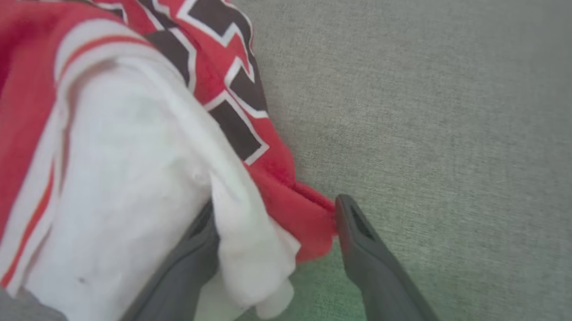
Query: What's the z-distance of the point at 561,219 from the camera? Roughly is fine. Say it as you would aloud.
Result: Fourteen centimetres
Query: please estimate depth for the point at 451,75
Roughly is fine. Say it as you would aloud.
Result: Seventeen centimetres
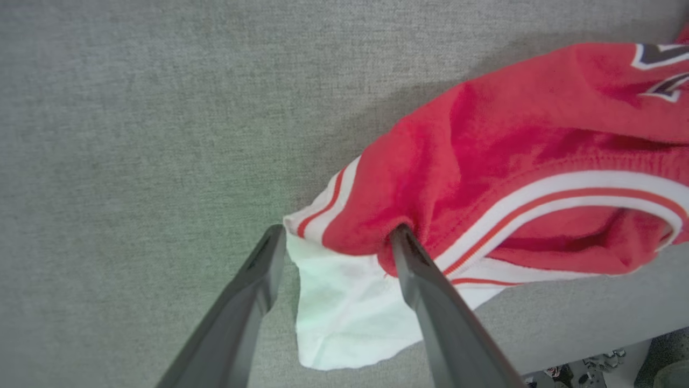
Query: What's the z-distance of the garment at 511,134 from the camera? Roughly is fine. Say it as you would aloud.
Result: Eleven centimetres
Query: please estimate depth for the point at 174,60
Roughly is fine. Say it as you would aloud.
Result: Ten centimetres
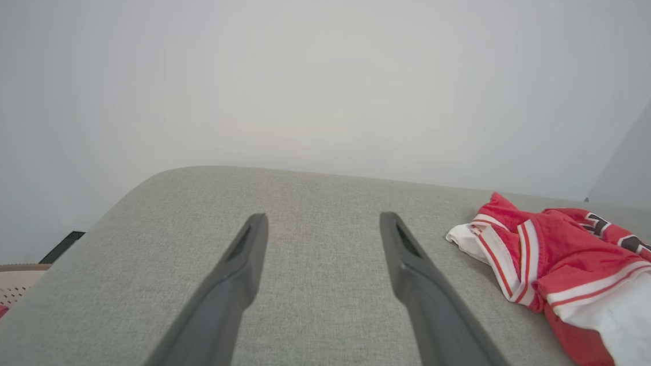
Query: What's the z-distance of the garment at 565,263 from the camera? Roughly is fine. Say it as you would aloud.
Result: Twenty-six centimetres
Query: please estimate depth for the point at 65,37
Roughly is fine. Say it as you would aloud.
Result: Forty-five centimetres
